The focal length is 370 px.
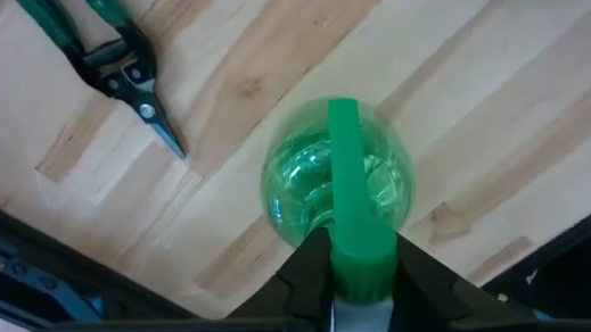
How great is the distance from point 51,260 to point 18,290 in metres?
0.05

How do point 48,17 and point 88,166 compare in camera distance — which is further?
point 88,166

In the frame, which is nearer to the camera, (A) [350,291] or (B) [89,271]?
(A) [350,291]

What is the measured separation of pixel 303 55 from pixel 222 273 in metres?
0.18

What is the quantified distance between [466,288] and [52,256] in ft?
0.93

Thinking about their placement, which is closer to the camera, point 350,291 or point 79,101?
point 350,291

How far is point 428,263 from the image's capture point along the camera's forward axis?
7.8 cm

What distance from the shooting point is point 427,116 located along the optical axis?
23.3cm

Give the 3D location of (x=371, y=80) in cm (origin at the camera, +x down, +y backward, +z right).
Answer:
(-5.2, -22.3, 4.7)

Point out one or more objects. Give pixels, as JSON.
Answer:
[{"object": "green spray bottle", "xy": [337, 189]}]

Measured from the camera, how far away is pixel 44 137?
0.24 m

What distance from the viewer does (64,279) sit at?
258mm

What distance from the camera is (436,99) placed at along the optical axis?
0.749 feet

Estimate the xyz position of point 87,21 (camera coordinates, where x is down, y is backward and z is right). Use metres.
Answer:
(-0.077, -0.205, -0.110)

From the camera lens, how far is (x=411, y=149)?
24.4 cm

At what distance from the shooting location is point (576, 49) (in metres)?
0.21

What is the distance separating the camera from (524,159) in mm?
247

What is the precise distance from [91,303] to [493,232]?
30.1 cm
